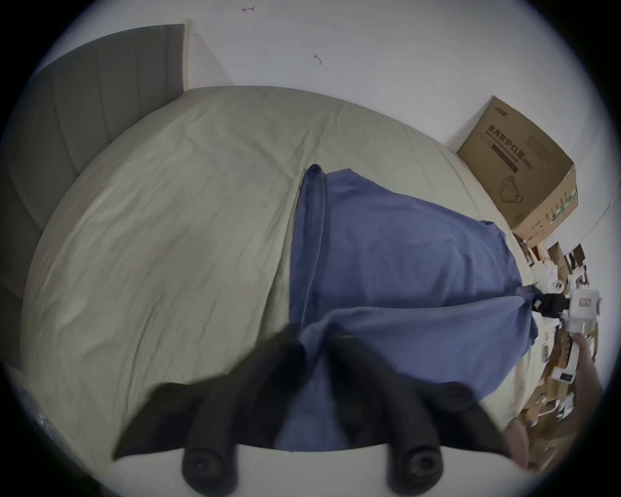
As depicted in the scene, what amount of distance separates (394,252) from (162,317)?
0.834ft

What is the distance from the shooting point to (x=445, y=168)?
48.4 centimetres

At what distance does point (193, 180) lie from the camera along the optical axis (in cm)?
20.4

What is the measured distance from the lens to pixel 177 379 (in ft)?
0.32

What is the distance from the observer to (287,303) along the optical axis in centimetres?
15.4

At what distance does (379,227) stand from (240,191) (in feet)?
0.60

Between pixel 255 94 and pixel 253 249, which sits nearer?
pixel 253 249

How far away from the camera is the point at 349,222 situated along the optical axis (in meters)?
0.22

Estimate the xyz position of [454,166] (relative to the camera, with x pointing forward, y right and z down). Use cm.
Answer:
(56.1, 60.0, -34.4)

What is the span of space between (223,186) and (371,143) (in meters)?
0.36

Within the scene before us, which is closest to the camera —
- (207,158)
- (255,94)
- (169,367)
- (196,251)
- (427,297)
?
(169,367)

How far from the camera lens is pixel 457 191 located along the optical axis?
1.315 feet

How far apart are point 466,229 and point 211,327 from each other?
0.45m

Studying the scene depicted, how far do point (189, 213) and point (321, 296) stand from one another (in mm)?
171

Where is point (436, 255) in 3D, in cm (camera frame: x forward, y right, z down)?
(22.8, 18.4, 0.8)

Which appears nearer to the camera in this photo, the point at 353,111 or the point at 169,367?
the point at 169,367

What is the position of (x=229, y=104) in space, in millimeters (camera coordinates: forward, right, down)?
(381, -231, -410)

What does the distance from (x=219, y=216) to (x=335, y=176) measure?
168 millimetres

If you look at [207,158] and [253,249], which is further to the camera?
[207,158]

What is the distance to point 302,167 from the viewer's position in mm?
261

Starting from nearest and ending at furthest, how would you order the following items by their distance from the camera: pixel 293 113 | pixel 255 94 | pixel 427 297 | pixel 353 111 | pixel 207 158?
pixel 427 297 < pixel 207 158 < pixel 293 113 < pixel 255 94 < pixel 353 111

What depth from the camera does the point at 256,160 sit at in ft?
0.81

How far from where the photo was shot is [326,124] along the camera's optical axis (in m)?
0.39
